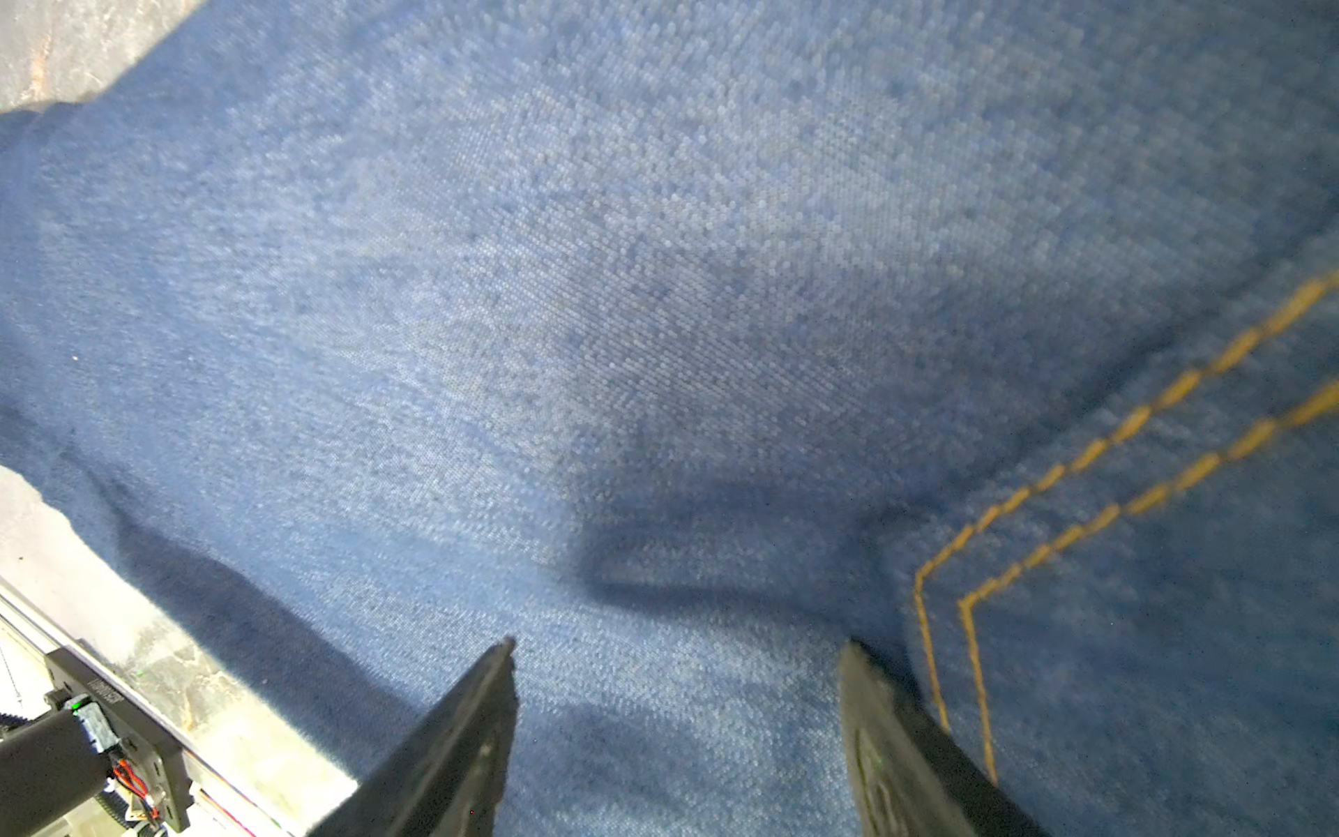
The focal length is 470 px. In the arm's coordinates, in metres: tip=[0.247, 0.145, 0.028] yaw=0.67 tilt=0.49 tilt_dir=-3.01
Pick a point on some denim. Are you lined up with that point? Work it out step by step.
Denim: pixel (574, 326)
Going straight down, the gripper lands at: (687, 639)
Gap right in the picture ≈ -0.017 m
Gap up in the picture ≈ 0.065 m
Picture right, in the arm's axes = (cos(yaw), sin(yaw)) = (cos(0.67), sin(0.67)) = (0.784, 0.621)
Picture up, in the arm's axes = (-sin(yaw), cos(yaw)) = (-0.621, 0.784)
Move = gap right × picture right + gap up × picture up = -0.017 × (0.784, 0.621) + 0.065 × (-0.621, 0.784) = (-0.054, 0.040) m
Target = tip + move = (0.247, 0.145) + (-0.054, 0.040) = (0.193, 0.185) m
Length of the move = √((-0.054)² + 0.040²) = 0.067 m
Lined up (within 0.02 m)? 0.067 ≥ 0.02, so no
